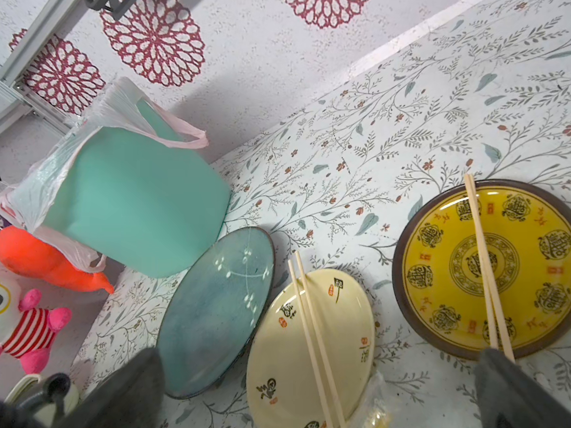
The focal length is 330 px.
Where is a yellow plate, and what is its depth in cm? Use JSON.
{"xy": [541, 254], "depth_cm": 25.6}
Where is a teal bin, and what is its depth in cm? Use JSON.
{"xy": [140, 203], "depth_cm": 49.2}
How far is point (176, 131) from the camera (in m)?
0.57
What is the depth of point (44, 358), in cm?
61.9
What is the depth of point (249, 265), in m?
0.47
